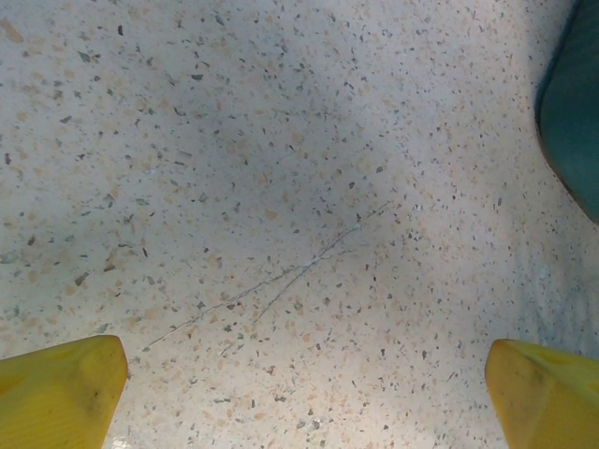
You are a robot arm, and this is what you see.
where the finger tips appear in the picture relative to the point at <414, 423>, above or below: above
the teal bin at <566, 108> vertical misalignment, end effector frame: 1.4 in up
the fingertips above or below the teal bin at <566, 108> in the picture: below
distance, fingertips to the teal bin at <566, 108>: 9.1 in
